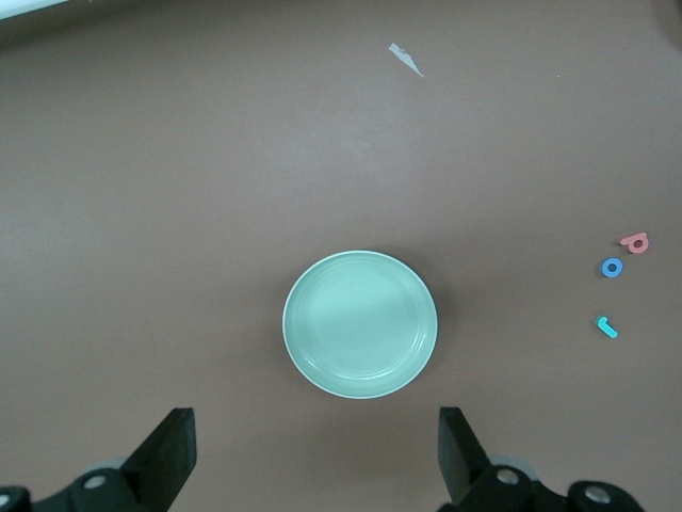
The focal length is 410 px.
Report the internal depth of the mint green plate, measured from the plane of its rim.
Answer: 0.8 inches.
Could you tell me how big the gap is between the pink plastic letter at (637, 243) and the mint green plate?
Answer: 9.6 inches.
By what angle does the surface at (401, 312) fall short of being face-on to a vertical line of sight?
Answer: 4 degrees.
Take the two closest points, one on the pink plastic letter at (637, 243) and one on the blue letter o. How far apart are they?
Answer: 0.6 inches.
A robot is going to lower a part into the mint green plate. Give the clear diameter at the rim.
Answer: 7.3 inches.
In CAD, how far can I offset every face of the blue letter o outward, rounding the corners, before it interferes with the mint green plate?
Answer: 8.6 inches.
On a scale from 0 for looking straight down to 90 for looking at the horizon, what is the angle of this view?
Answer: 9 degrees.
